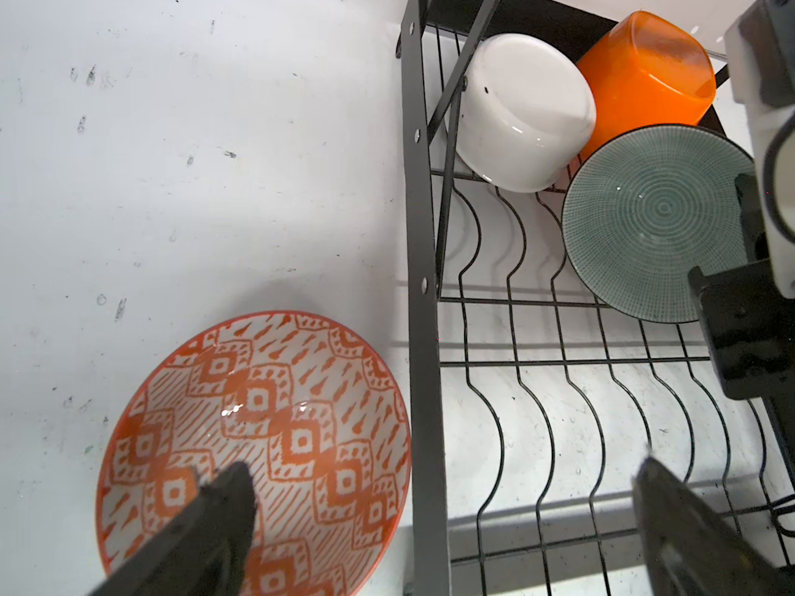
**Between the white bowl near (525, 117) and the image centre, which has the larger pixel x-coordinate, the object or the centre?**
The object

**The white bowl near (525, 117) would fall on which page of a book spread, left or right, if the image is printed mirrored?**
Left

